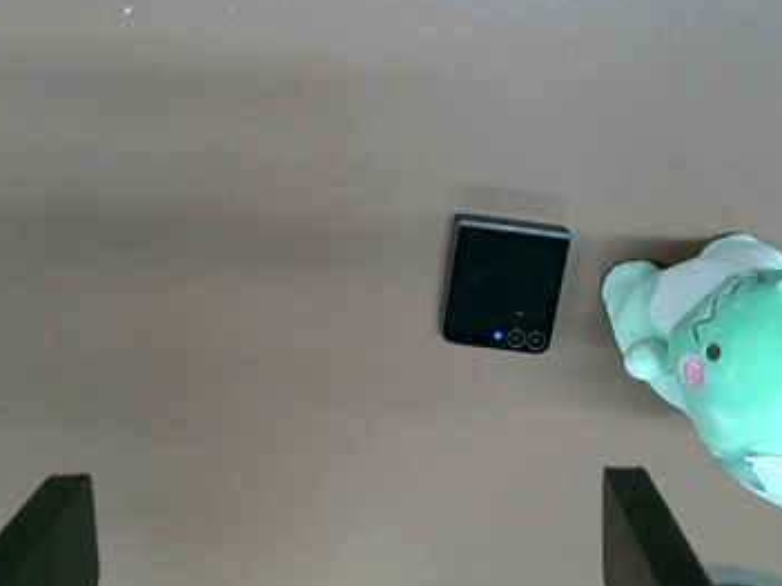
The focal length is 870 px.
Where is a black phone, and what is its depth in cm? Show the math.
Position in the image: (509, 284)
Endpoints: (494, 348), (512, 222)
Span in the image = √((512 - 494)² + (348 - 222)²) = 127 px
Real span ≈ 8.4 cm
Depth = focal length · real span / span in the image = 870 · 8.4 / 127 = 57.5 cm
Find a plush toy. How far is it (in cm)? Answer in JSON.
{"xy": [769, 382], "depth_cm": 38.2}
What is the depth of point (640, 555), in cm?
12.2
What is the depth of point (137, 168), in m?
0.537
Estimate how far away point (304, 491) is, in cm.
58.7
